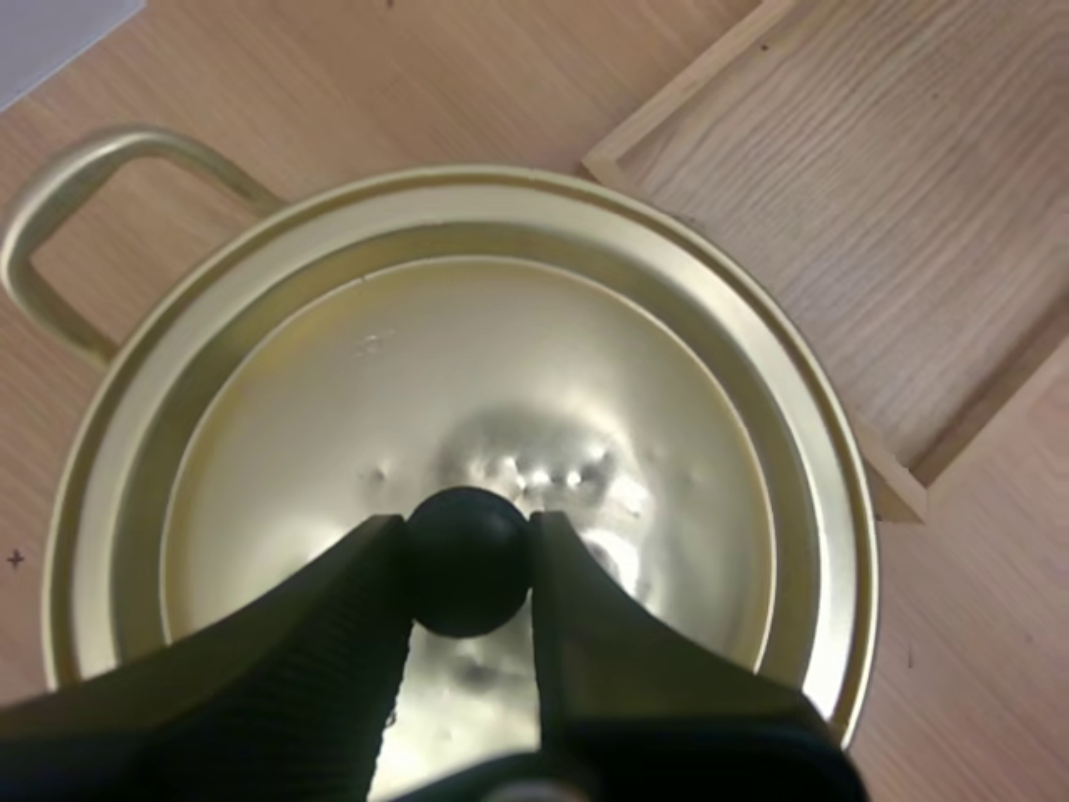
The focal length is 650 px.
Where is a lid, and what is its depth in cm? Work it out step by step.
Location: (513, 333)
Opposite edges: (90, 412), (860, 466)
Apparent span = sqrt((860 - 90)**2 + (466 - 412)**2) = 772 px
Real span ~ 16.4 cm
Depth = focal length * real span / apparent span = 650 * 16.4 / 772 = 13.8 cm
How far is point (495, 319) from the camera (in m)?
0.14
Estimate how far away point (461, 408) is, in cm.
14.3
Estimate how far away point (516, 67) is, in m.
0.23
